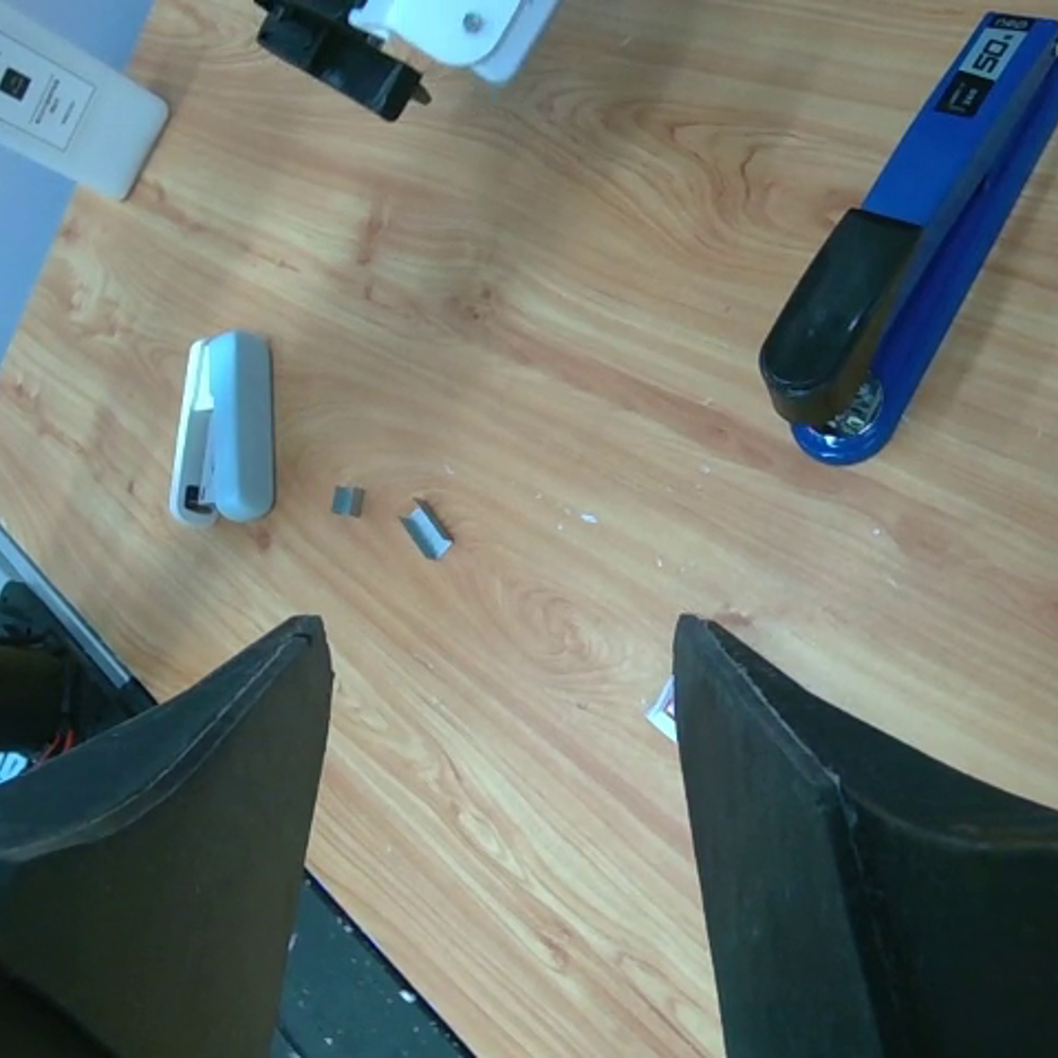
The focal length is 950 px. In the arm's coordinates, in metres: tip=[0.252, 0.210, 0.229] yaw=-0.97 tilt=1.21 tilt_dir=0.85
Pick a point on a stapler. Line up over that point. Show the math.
Stapler: pixel (856, 336)
Where the gripper would land: (838, 707)
Offset right in the image ≈ 0.031 m
Offset up in the image ≈ 0.106 m
Image right, in the arm's axes = (cos(yaw), sin(yaw)) = (cos(-0.97), sin(-0.97)) = (0.565, -0.825)
Image up, in the arm's axes = (-sin(yaw), cos(yaw)) = (0.825, 0.565)
Move = offset right * image right + offset up * image up = 0.031 * (0.565, -0.825) + 0.106 * (0.825, 0.565) = (0.105, 0.034) m
Goal = tip + move = (0.252, 0.210) + (0.105, 0.034) = (0.357, 0.244) m
Distance to move = sqrt(0.105^2 + 0.034^2) = 0.110 m
Lined up before the move (within 0.02 m)? 0.110 >= 0.02, so no
